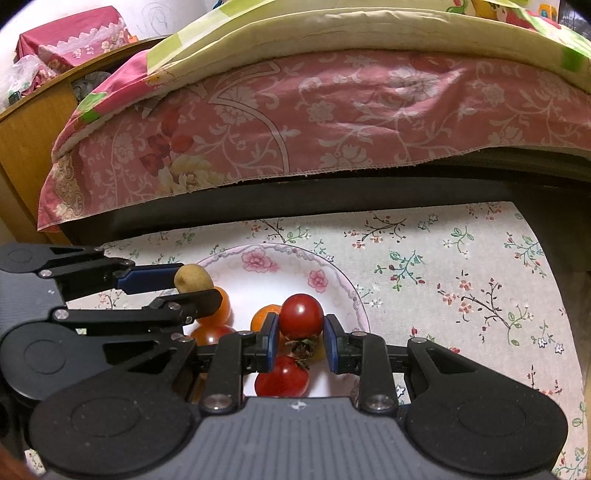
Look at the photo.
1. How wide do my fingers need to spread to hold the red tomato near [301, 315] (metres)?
It measures about 0.022 metres.
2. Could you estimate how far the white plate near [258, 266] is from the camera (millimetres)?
Looks like 226 millimetres.
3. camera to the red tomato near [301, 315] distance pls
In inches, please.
The depth is 5.1 inches.
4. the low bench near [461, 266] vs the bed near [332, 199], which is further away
Looks like the bed.
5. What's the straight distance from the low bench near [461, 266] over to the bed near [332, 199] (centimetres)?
13.4 centimetres or so.
